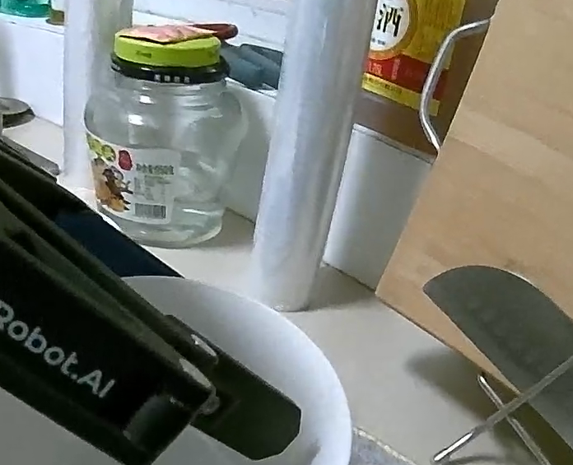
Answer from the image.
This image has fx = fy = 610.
Between the spot at pixel <173, 115> and the spot at pixel <552, 448>, the nearer to the camera turns out to be the spot at pixel <552, 448>.
From where the picture was taken, the spot at pixel <400, 135> is about 403 millimetres away.
Of the spot at pixel <394, 417> and the spot at pixel <178, 226>, the one farther from the camera is the spot at pixel <178, 226>.
The distance from the spot at pixel <173, 115> to the spot at pixel <394, 417> is 234 millimetres.
In this image, the depth of the spot at pixel <72, 3> is roughly 437 millimetres.
The depth of the spot at pixel <246, 65> is 463 millimetres.
The spot at pixel <72, 3> lies at a distance from the spot at pixel <246, 65> of about 144 millimetres.
